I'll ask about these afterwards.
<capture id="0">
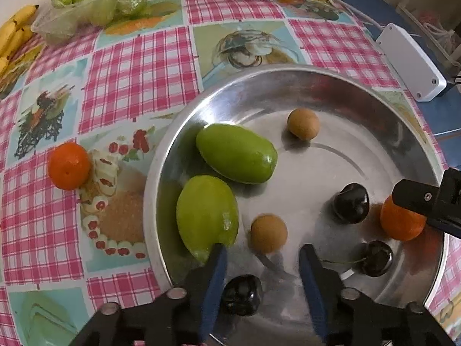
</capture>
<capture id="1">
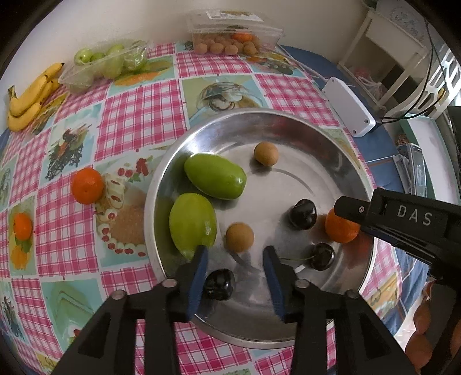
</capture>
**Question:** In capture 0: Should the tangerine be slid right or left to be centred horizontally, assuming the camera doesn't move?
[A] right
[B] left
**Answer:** [A]

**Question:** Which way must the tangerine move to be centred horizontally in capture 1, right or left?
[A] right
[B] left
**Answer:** [A]

